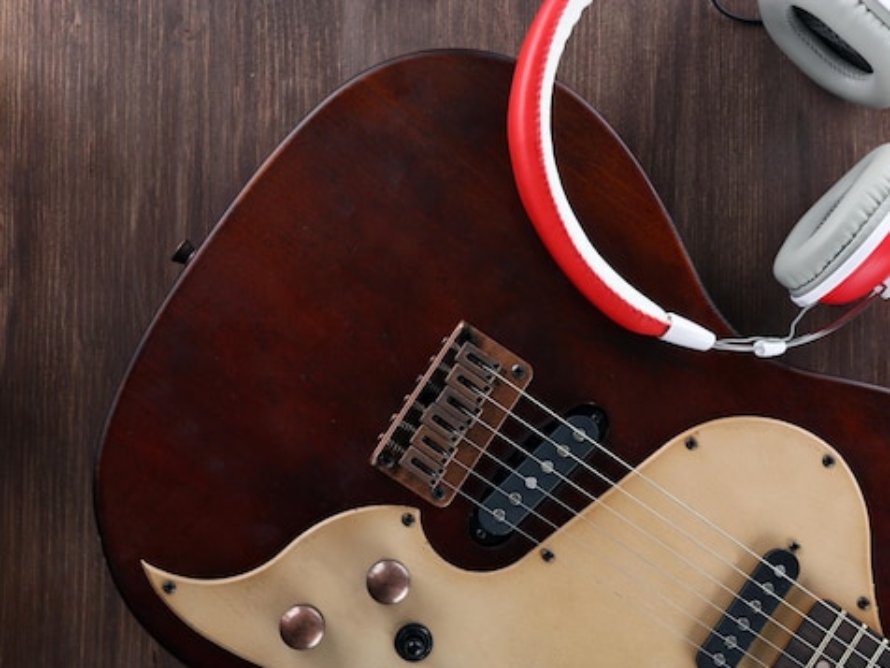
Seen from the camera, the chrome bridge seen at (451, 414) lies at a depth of 0.749 m.
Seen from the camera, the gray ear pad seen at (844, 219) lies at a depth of 0.742 m.
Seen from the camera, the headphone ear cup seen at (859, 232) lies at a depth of 0.739 m.
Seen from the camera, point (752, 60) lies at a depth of 0.862 m.
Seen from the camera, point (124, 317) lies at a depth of 0.852 m.
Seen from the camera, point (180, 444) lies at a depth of 0.746 m.
